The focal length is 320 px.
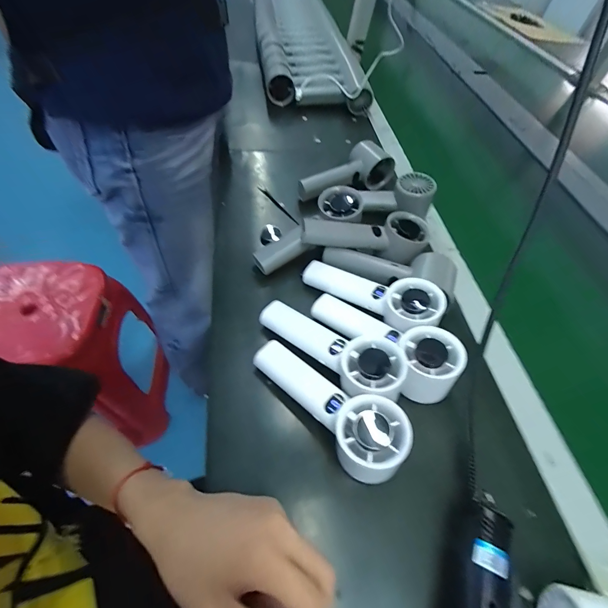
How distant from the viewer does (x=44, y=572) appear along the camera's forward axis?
248 mm

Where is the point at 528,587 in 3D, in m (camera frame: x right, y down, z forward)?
(0.174, 0.220, 0.246)

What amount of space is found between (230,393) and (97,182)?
0.35 meters

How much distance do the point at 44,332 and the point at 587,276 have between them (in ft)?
3.95

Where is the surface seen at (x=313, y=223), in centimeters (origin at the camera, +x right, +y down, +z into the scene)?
(1.1, -9.6, 38.0)

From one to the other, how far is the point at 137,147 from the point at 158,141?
28 mm

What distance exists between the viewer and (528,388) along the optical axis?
1.127 ft

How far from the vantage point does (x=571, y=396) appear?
2.271 feet

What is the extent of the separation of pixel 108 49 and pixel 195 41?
112 millimetres

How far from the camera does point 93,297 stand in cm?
73.0

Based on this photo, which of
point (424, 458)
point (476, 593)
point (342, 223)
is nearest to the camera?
point (476, 593)

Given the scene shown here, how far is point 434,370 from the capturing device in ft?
0.95

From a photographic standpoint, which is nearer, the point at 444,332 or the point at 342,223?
the point at 444,332

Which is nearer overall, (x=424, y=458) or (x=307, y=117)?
(x=424, y=458)

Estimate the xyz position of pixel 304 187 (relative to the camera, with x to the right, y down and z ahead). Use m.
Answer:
(0.000, -0.172, 0.469)

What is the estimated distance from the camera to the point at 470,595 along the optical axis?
0.718 feet

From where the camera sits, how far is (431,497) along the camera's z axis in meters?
0.28

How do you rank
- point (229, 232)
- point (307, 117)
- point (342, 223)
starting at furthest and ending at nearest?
1. point (307, 117)
2. point (229, 232)
3. point (342, 223)

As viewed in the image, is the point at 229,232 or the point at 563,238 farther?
the point at 563,238

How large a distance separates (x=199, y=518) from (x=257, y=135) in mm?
596

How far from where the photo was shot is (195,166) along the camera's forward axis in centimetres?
47.4

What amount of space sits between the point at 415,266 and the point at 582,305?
610 millimetres

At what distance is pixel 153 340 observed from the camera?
1.04 m
